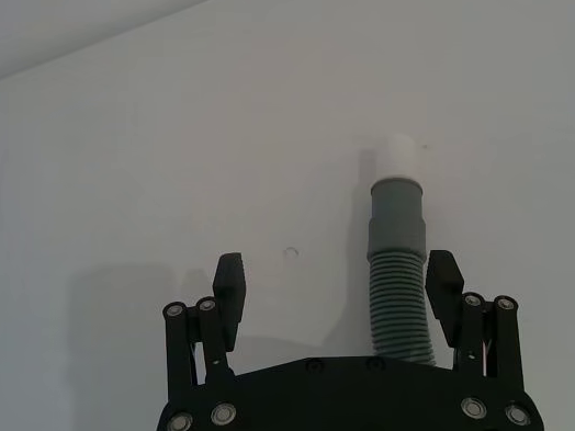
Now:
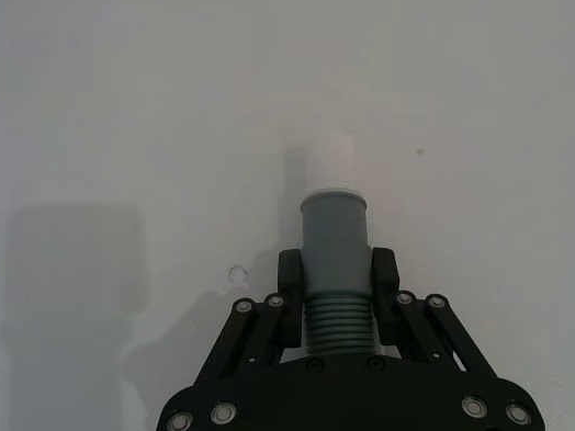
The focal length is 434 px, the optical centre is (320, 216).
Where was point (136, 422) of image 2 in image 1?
hidden
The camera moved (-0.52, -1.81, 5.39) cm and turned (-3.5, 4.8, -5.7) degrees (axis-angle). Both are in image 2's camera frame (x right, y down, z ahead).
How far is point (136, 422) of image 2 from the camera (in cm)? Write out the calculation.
Same point in image 1: hidden, so can't triangulate
Estimated depth ≈ 16.3 cm
